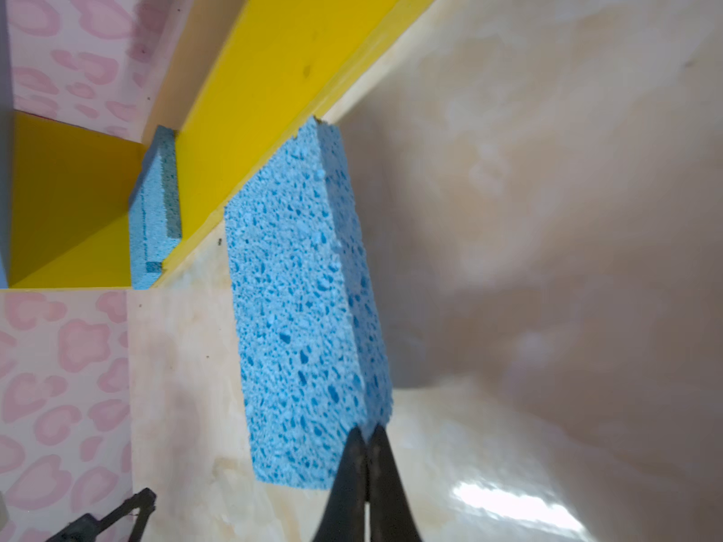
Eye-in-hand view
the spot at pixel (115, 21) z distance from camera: 42.9 cm
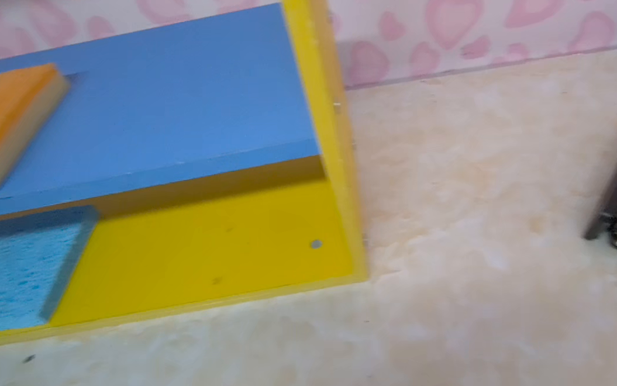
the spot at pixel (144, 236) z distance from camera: 41.1 cm
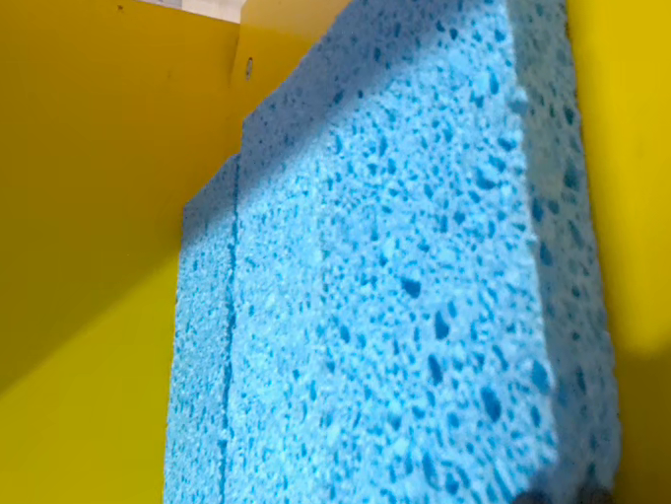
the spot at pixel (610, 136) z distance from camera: 9.9 cm
